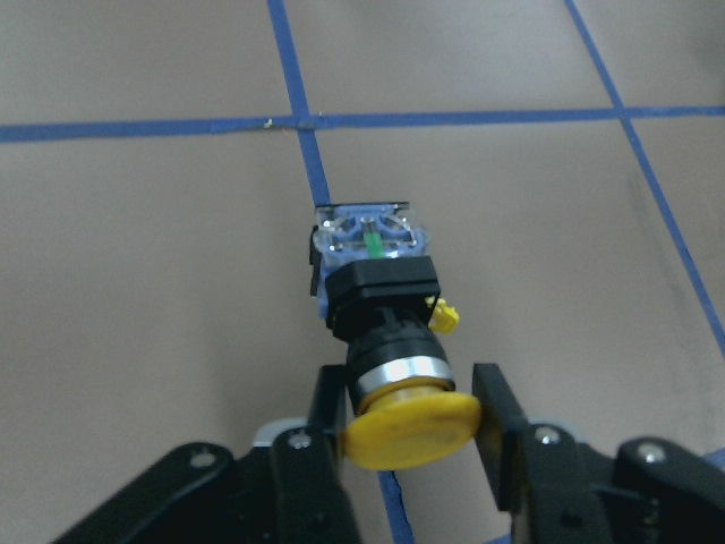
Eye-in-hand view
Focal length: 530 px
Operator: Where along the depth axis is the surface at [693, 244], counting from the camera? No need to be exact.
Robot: Looks like 36cm.
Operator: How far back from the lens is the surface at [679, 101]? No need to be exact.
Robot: It's 42cm away.
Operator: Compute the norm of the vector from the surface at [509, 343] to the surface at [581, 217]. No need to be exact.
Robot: Estimated: 11cm.
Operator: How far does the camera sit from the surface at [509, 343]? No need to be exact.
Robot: It's roughly 29cm from the lens.
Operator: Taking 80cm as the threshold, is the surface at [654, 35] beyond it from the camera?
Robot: No
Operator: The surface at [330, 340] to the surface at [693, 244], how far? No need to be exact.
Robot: roughly 27cm
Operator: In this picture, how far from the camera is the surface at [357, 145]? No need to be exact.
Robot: Close to 31cm.
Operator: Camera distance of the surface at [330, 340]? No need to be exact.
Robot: Looks like 26cm.
